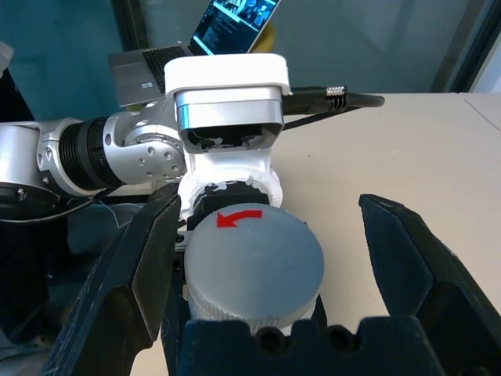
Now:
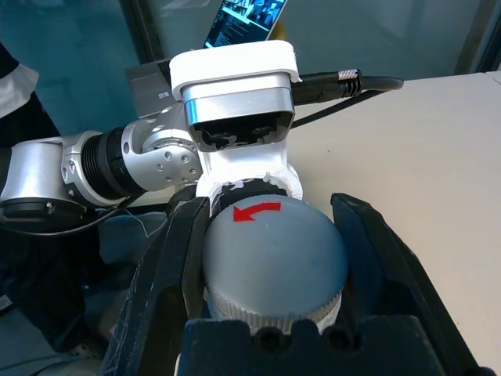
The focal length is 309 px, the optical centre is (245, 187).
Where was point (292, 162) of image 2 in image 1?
[274, 167]
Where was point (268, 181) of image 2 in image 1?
[251, 184]
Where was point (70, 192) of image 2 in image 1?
[45, 179]
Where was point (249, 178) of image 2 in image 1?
[232, 181]
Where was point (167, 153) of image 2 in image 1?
[150, 149]
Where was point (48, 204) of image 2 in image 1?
[20, 191]
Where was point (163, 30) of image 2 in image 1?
[150, 17]
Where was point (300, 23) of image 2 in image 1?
[289, 25]
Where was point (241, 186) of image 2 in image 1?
[224, 187]
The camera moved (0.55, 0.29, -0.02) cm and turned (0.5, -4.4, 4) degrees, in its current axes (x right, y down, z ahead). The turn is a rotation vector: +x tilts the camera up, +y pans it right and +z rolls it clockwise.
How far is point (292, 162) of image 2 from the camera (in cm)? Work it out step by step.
Match in image 1: (274, 167)
Lens distortion: small
Without the rotation = (274, 167) rotated by (-0.5, 4.4, -4) degrees = (297, 167)
Disparity in x = 297 − 292 = 5 px, too small to triangulate
Estimated depth ≈ 47.9 cm
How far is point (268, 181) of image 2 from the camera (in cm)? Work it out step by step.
Match in image 1: (251, 184)
Lens distortion: small
Without the rotation = (251, 184) rotated by (-0.5, 4.4, -4) degrees = (275, 185)
Disparity in x = 275 − 268 = 7 px, too small to triangulate
Estimated depth ≈ 18.9 cm
